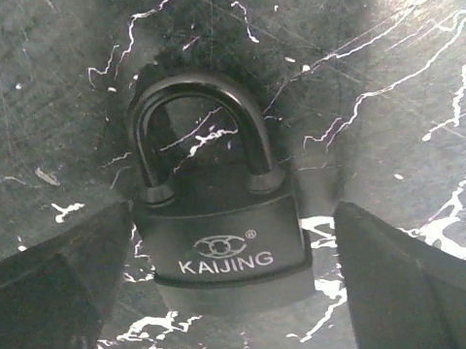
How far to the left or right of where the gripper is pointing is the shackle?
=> 0.009 meters left
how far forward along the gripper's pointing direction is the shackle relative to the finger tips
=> 0.007 meters
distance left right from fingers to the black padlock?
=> 0.005 meters left
